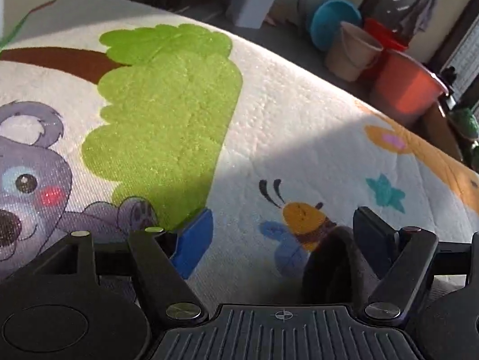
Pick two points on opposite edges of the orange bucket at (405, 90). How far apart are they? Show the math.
True size ≈ 32.5 cm
Edges: (380, 73), (430, 107)
Size in pixels = sqrt((430 - 380)^2 + (107 - 73)^2) = 60 px
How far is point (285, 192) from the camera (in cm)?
23.5
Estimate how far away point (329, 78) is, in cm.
178.3
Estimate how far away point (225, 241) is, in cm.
18.3
